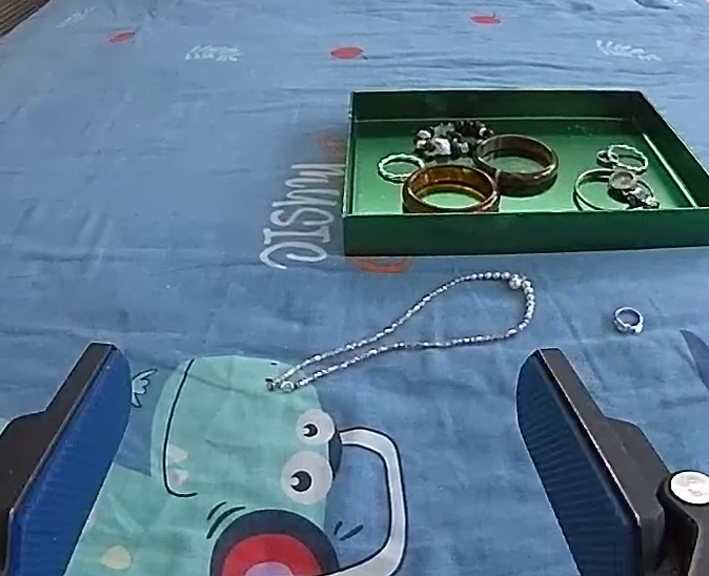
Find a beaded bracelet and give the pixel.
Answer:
(452, 134)

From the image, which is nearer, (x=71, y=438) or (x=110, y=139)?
(x=71, y=438)

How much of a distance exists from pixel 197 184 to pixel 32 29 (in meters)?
0.773

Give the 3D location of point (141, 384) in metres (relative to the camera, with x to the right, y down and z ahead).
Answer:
(-0.129, 0.062, 0.382)

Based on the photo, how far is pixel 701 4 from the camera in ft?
3.343

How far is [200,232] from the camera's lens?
49.5 cm

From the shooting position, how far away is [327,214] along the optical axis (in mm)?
501

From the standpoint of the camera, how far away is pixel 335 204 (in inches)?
20.20

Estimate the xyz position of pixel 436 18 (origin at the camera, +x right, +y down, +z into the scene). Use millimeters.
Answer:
(128, -404, 916)

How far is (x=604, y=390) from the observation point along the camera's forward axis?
35.9 cm

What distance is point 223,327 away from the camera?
0.416 metres

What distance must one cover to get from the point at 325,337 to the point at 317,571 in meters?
0.155

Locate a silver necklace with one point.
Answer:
(416,333)

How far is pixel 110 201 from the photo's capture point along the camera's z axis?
1.765 feet

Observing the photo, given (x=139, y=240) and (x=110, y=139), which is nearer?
(x=139, y=240)

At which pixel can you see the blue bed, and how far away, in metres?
[121, 139], 0.631 metres

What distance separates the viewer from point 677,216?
0.434m

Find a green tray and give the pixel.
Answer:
[537, 228]

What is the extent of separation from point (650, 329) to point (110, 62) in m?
0.770

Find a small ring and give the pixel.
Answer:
(628, 320)

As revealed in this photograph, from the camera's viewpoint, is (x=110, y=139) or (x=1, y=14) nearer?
(x=110, y=139)

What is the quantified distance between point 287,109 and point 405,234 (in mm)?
280
